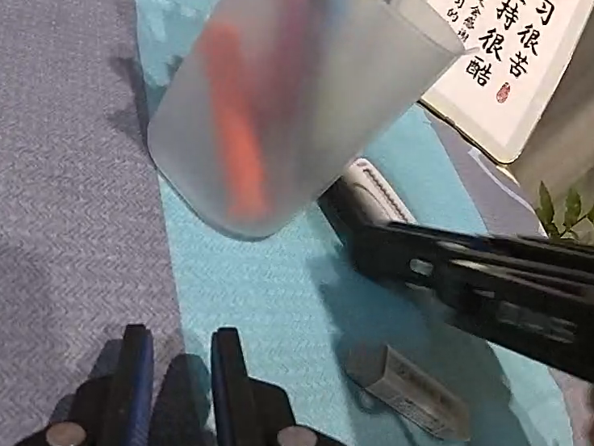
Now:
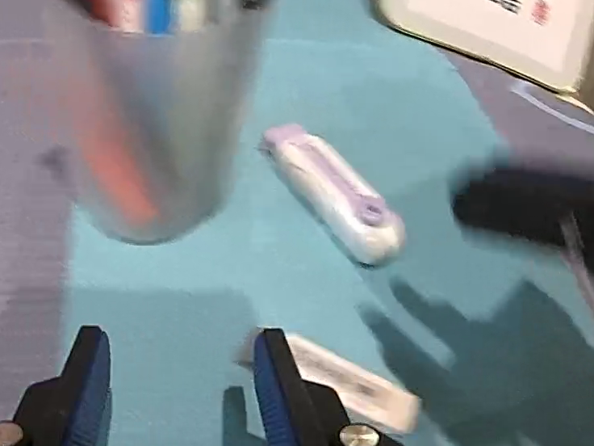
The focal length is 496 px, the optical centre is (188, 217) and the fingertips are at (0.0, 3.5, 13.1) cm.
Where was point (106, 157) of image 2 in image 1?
[241, 126]
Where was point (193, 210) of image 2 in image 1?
[291, 210]
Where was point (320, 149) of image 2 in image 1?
[373, 172]
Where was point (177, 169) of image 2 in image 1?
[312, 160]
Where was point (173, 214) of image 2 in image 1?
[279, 212]
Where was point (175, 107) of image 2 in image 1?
[354, 87]
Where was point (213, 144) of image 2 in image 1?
[359, 141]
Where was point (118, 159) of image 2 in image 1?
[250, 133]
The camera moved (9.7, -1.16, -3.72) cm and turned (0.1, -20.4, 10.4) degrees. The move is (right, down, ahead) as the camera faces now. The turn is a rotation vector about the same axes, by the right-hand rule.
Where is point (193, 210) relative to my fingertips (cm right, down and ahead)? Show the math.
Match in image 1: (291, 210)
Lens distortion: small
Without the rotation = (291, 210) rotated by (-0.1, 20.4, -10.4) degrees = (495, 171)
Parallax in x = 495 − 193 = 302 px
Pixels from centre = 495 − 188 = 307 px
Depth = (focal length × move right − pixels from centre × move ahead) / parallax = (496 × 9.7 − 307 × (-3.72)) / 302 = (4811.2 − (-1142.04)) / 302 = 5953.24 / 302 = 19.7 cm
Right of the camera = (x − centre x) × depth / focal length = (193 − 188) × 19.7 / 496 = 0.2 cm
Down from the camera = (y − centre y) × depth / focal length = (210 − 217) × 19.7 / 496 = -0.3 cm
From the fingertips = (right, down, depth) − fingertips = (0.2, -0.3, 19.7) − (0.0, 3.5, 13.1) = (0.2, -3.8, 6.6) cm
Would closing now pinch that exact spot? no
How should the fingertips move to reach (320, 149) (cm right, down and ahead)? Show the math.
Match in image 1: (373, 172)
Lens distortion: small
Without the rotation = (373, 172) rotated by (-0.1, 20.4, -10.4) degrees = (600, 104)
Parallax in x = 600 − 320 = 280 px
Pixels from centre = 600 − 188 = 412 px
Depth = (focal length × move right − pixels from centre × move ahead) / parallax = (496 × 9.7 − 412 × (-3.72)) / 280 = (4811.2 − (-1532.64)) / 280 = 6343.84 / 280 = 22.7 cm
Right of the camera ≈ 6.2 cm
Down from the camera ≈ -3.2 cm
From the fingertips = (right, down, depth) − fingertips = (6.2, -3.2, 22.7) − (0.0, 3.5, 13.1) = (6.2, -6.7, 9.6) cm
Would closing now pinch that exact spot? no
